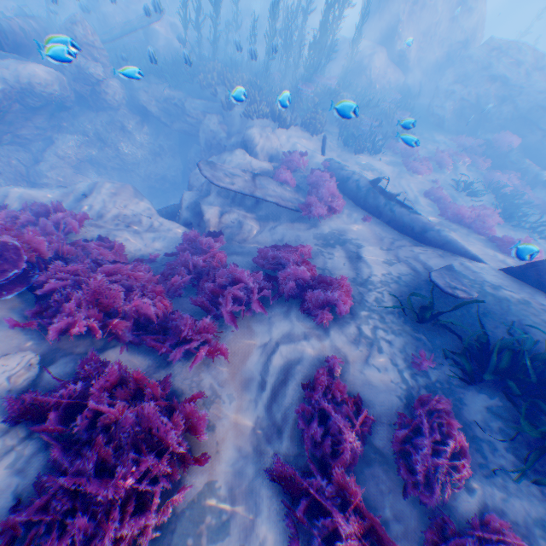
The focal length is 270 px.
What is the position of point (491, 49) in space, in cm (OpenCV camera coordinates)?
(1443, -1471, 1800)

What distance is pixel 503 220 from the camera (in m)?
12.8

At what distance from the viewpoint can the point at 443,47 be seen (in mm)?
19984

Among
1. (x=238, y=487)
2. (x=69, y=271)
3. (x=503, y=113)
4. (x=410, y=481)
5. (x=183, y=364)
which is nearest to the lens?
(x=238, y=487)

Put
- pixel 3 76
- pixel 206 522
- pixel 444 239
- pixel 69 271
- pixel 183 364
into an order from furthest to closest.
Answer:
pixel 3 76 > pixel 444 239 > pixel 69 271 > pixel 183 364 > pixel 206 522

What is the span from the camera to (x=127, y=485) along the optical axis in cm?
278

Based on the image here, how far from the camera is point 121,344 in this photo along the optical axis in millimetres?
4656

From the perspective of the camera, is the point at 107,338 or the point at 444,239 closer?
the point at 107,338

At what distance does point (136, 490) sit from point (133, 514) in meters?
0.19

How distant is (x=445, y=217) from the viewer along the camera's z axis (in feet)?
37.1

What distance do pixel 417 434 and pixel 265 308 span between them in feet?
11.1

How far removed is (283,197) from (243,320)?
5670 mm

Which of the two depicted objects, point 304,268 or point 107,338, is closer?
point 107,338

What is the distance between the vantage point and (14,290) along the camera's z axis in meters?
4.46

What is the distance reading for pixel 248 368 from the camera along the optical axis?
4.67 metres

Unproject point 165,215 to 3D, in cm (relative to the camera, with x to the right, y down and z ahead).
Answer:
(-426, -229, 1085)

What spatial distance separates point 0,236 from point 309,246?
646 cm

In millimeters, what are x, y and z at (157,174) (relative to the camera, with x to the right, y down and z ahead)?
(-6795, -5792, 16047)

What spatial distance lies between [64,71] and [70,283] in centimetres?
1317

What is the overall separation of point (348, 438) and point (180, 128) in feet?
51.7

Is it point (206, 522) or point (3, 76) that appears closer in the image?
point (206, 522)

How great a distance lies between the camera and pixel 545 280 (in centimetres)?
657

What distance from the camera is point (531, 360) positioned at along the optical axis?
176 inches
